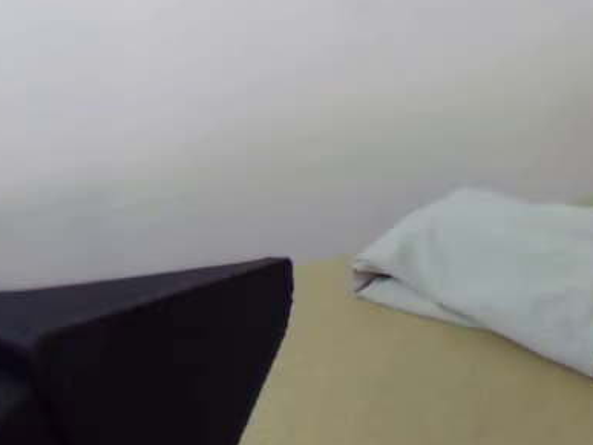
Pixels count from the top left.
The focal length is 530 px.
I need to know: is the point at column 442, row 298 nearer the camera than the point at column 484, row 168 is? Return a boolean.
True
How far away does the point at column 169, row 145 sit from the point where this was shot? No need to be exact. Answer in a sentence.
The point at column 169, row 145 appears at a camera distance of 68 centimetres.
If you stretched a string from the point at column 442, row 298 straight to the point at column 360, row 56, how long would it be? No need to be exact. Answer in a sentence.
The distance from the point at column 442, row 298 to the point at column 360, row 56 is 33 centimetres.
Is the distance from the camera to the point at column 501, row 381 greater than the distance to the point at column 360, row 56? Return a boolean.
False
